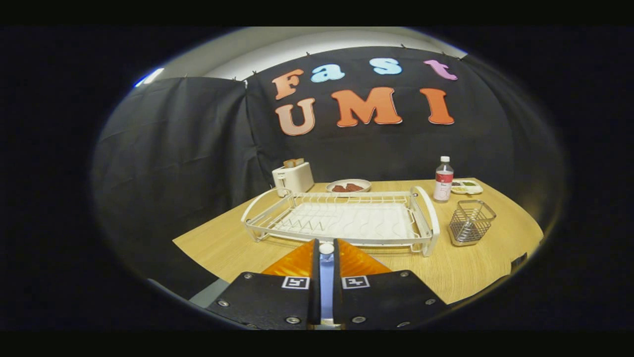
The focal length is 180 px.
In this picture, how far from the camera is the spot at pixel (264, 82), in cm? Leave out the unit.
76.7

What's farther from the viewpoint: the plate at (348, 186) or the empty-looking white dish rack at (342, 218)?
plate

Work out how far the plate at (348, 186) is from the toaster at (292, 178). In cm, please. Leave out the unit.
21.7

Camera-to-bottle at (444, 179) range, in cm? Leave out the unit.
39.6

